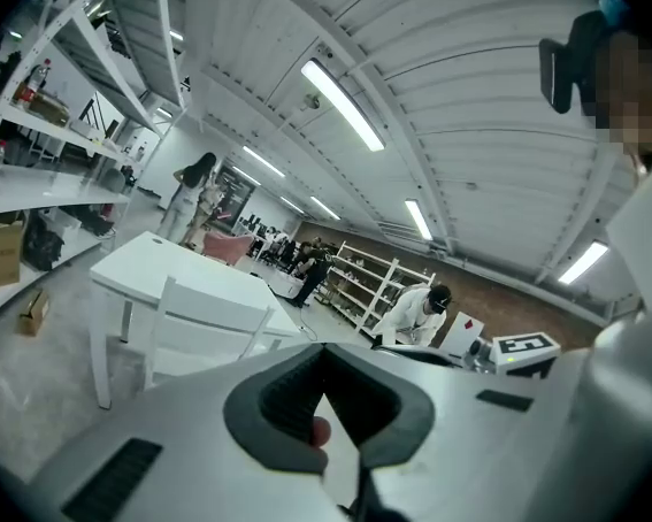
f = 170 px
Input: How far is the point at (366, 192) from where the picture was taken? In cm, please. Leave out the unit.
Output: 375.0
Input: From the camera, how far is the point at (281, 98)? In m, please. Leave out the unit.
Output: 2.018
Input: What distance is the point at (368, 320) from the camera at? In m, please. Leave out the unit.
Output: 4.327
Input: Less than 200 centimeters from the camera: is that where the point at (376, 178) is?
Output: no
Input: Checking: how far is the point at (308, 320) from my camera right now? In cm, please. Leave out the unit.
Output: 314.0
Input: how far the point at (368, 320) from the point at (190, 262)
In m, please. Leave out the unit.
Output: 4.279
